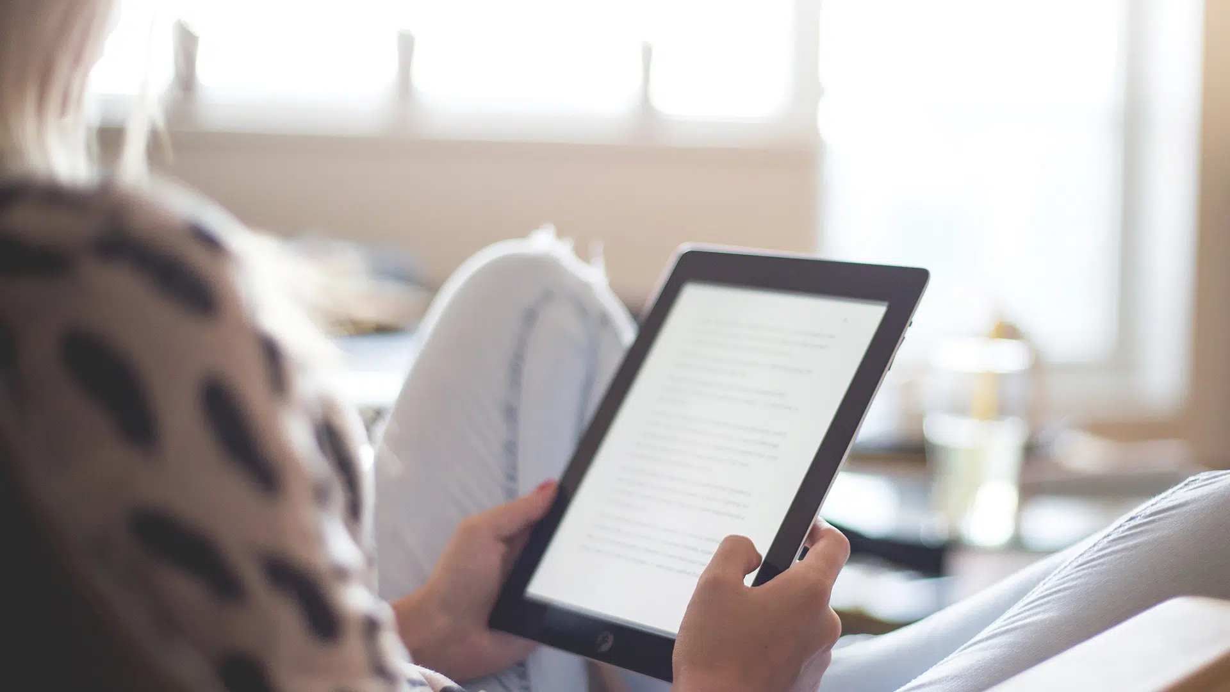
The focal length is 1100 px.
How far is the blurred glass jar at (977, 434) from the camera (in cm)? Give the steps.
Edge pixels: (997, 322), (990, 547)
Physical span ≈ 35.2 cm
Span in pixels = √((997 - 990)² + (547 - 322)²) = 225 px
Depth = focal length · physical span / span in pixels = 1100 · 35.2 / 225 = 172.1 cm
